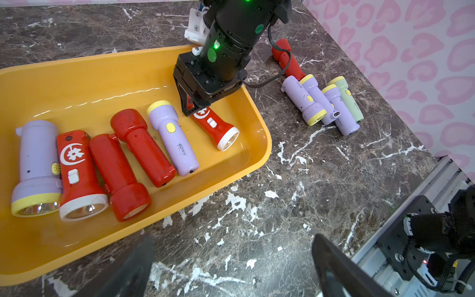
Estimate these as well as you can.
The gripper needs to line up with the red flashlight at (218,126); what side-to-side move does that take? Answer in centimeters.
2.4 centimeters to the left
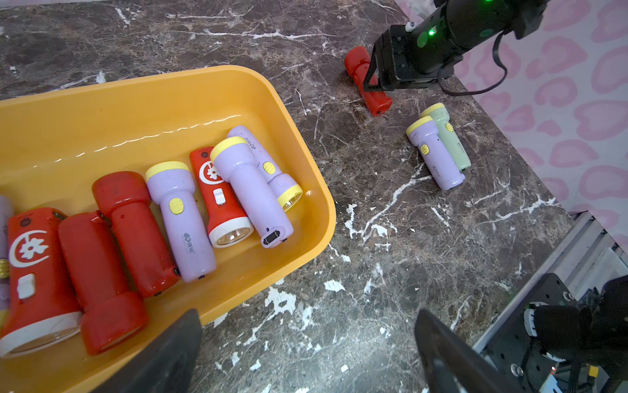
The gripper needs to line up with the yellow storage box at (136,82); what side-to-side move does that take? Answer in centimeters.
18.4 centimeters to the left
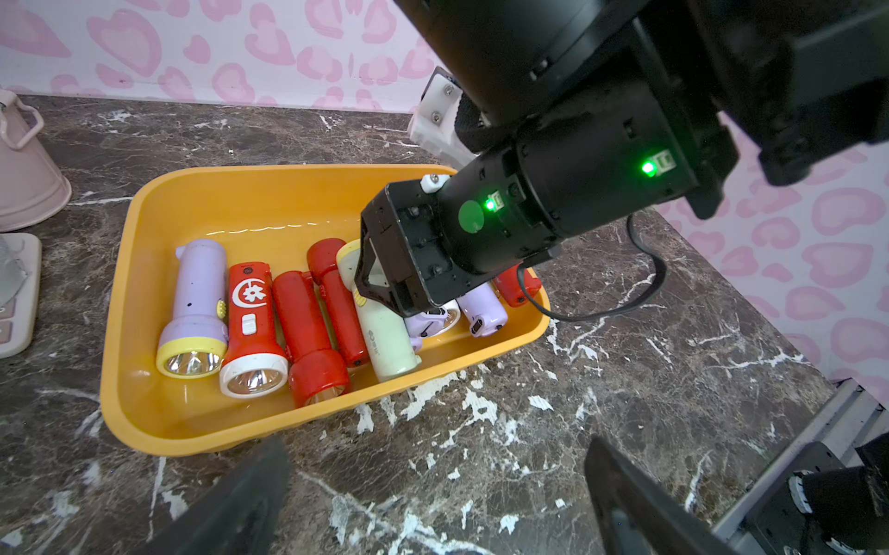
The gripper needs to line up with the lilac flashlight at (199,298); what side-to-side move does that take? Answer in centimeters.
19.6 centimeters to the left
